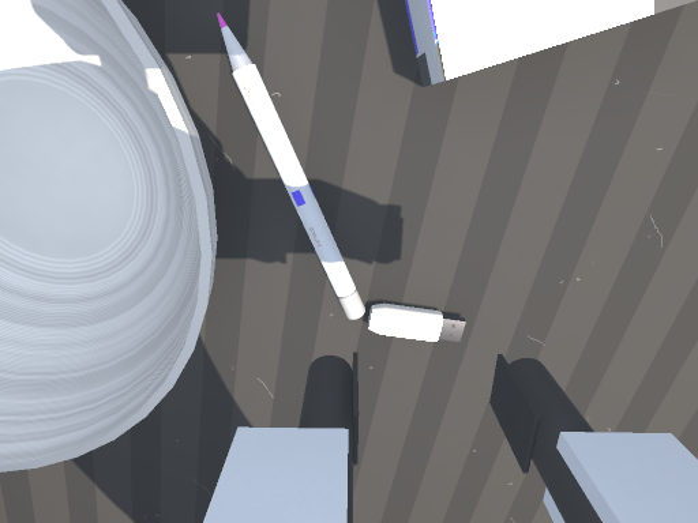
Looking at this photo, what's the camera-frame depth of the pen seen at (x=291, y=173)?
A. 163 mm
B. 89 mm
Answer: A.
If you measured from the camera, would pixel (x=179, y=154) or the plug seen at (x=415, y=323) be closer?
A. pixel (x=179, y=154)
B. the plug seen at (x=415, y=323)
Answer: A.
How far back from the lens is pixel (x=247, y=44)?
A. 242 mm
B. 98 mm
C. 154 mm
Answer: C.
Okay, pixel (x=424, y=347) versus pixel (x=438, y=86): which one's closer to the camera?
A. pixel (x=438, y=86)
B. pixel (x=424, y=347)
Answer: A.
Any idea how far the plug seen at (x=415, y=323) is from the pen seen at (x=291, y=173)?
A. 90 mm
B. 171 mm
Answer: A.
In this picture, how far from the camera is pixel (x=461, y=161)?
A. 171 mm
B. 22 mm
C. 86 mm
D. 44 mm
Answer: A.
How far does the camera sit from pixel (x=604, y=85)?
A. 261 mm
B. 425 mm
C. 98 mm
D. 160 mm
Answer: D.
